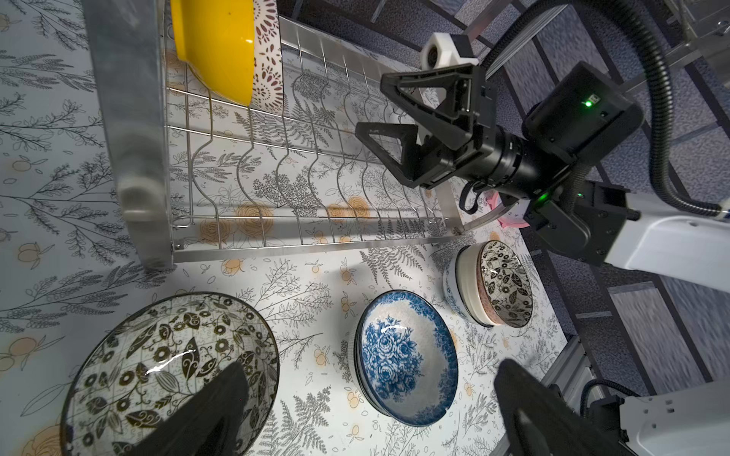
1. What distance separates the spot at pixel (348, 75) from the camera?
18.6 inches
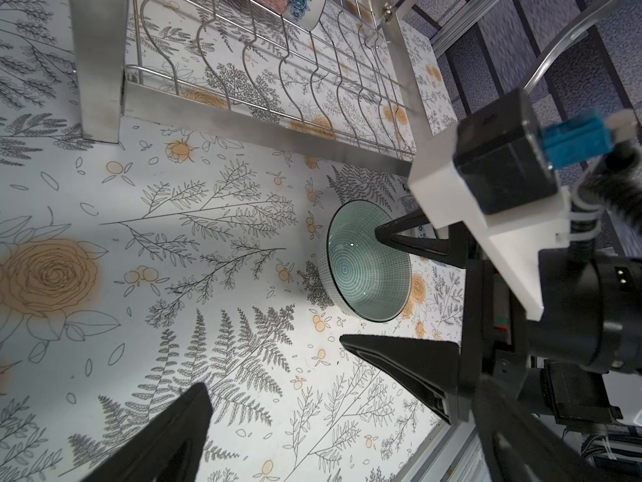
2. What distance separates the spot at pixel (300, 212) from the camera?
11.6 inches
